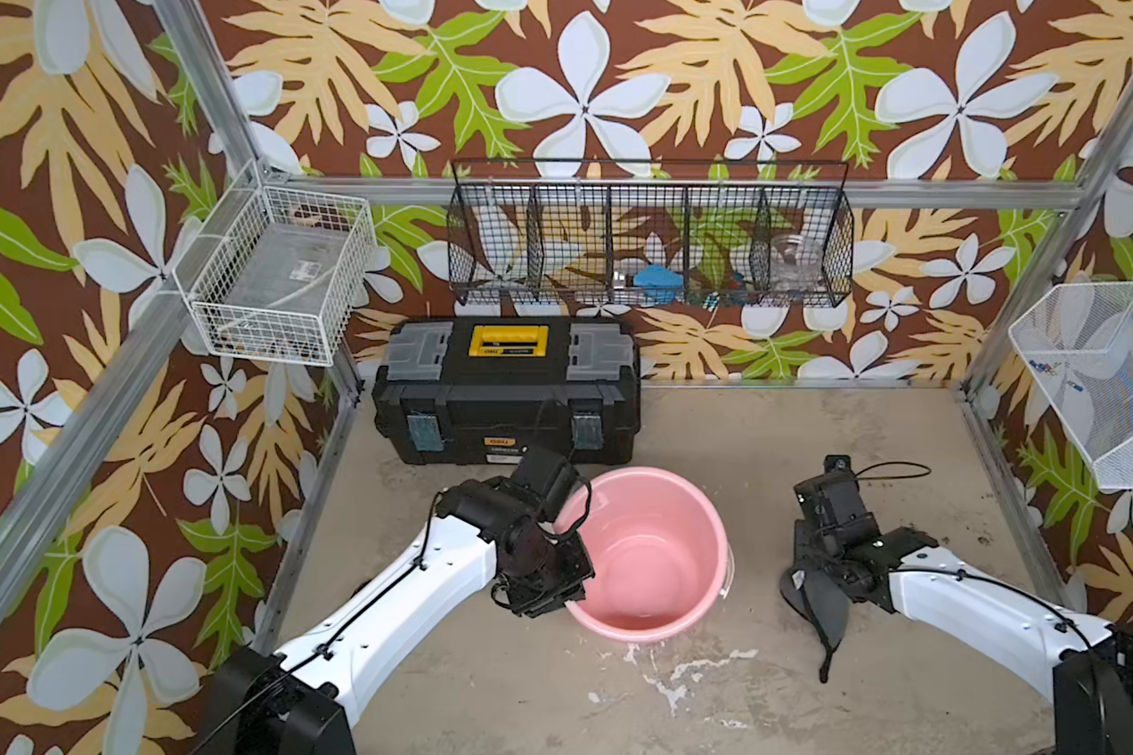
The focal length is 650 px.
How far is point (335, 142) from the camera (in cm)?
91.1
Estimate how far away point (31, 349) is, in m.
0.590
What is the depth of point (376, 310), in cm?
113.8
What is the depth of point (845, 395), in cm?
122.5
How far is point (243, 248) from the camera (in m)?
0.877
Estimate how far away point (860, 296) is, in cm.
112.1
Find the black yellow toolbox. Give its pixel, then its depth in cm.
(454, 391), 98.3 cm
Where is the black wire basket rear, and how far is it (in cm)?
(610, 229), 98.8 cm
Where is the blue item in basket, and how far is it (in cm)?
(660, 283), 96.2 cm
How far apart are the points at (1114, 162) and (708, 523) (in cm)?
76.4
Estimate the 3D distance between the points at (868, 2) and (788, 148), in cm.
18.8
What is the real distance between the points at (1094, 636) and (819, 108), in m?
0.720
